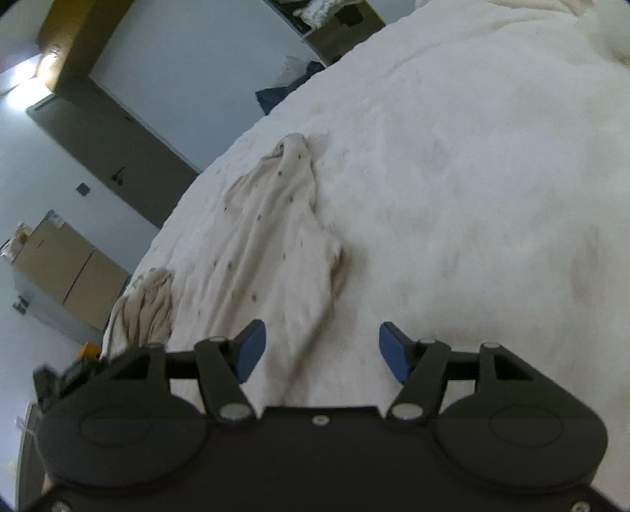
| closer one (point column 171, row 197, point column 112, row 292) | point column 112, row 292 |
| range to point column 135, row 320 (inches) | 16.5 |
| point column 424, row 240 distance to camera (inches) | 8.1 |
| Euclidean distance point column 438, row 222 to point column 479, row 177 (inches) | 2.0 |
